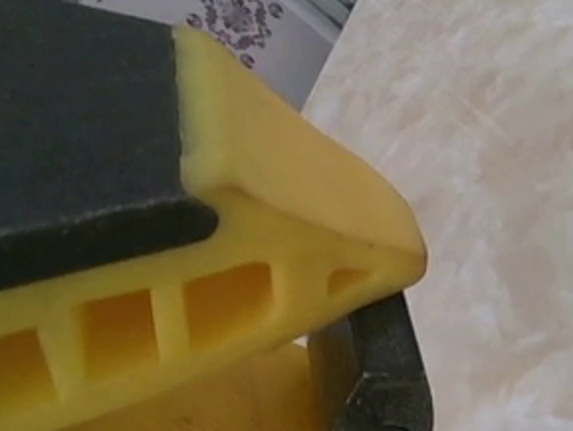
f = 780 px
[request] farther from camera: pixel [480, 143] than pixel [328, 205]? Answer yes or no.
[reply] Yes
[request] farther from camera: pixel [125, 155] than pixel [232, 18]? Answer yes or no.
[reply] No
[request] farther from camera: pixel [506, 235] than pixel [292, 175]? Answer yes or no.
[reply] Yes
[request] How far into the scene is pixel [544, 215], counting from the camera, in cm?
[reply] 32.0
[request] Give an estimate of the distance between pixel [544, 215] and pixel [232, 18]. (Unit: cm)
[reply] 46.3
